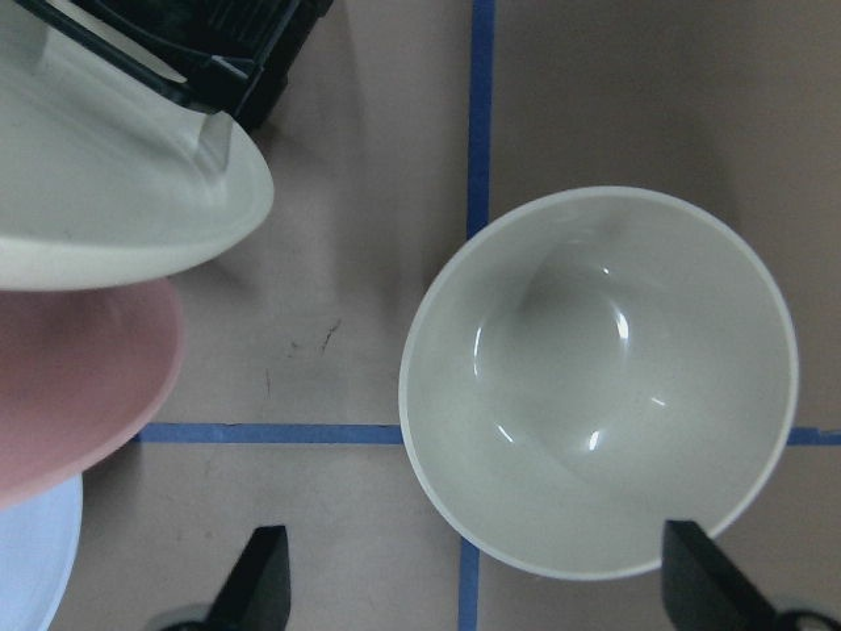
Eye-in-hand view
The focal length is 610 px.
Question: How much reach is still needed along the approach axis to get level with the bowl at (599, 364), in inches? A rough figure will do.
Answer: 6

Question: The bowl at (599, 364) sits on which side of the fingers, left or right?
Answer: right

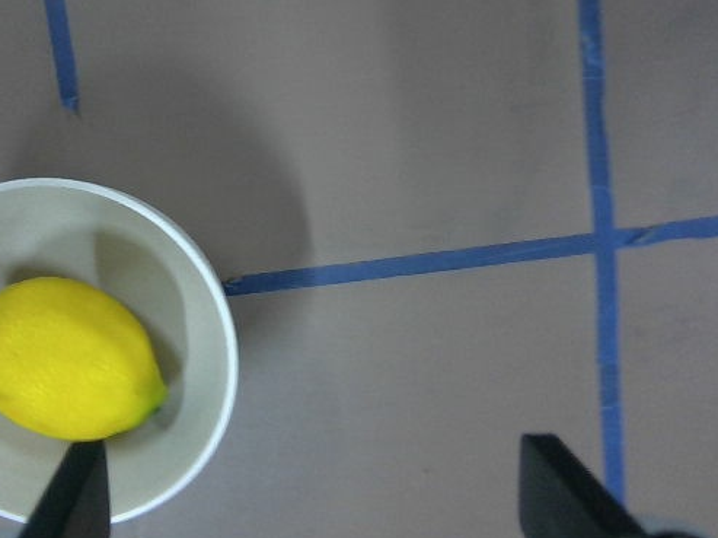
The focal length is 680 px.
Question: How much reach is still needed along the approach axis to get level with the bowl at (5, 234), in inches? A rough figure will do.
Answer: 6

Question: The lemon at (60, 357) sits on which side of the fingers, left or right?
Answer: left

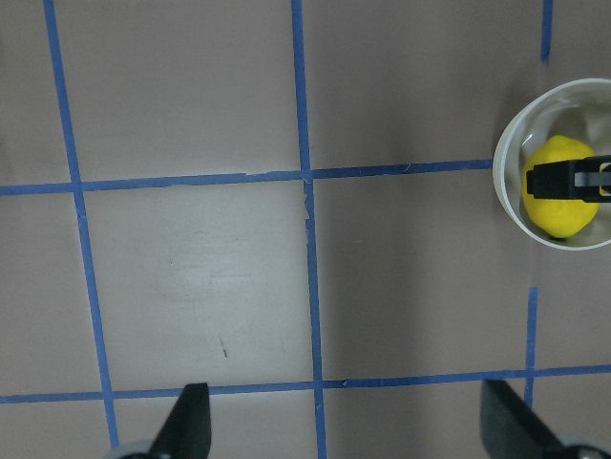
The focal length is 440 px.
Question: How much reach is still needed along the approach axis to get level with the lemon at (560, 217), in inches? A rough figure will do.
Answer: 10

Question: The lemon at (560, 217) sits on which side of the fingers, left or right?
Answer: right

